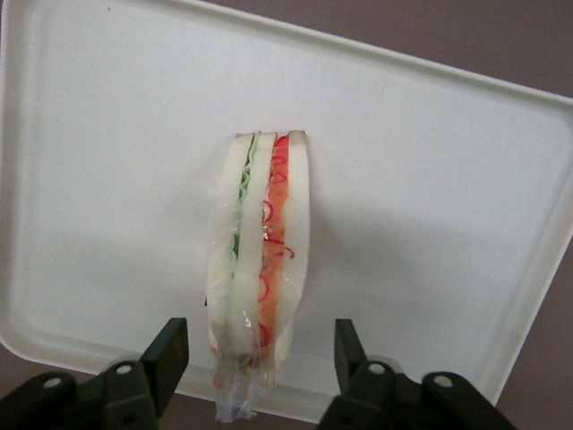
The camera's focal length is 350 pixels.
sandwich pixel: (x=276, y=215)
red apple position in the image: Can't see any red apple.
